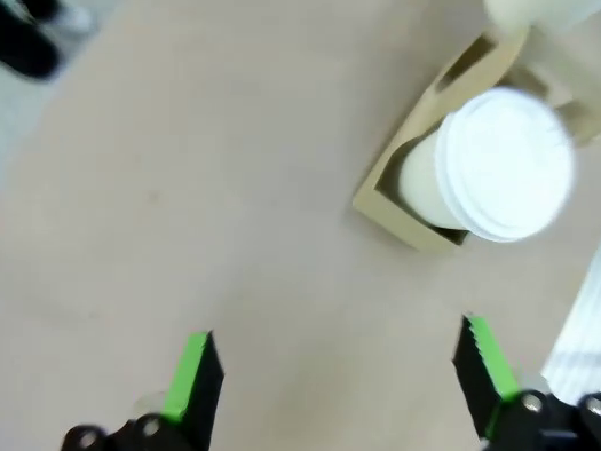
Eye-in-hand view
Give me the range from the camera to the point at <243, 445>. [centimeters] 35.3 cm.
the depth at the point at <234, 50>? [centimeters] 38.8 cm.
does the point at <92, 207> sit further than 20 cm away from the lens Yes.
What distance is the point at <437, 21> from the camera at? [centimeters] 40.9 cm.
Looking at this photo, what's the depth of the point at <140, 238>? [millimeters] 366 mm.
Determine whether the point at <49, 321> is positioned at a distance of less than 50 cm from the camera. Yes.
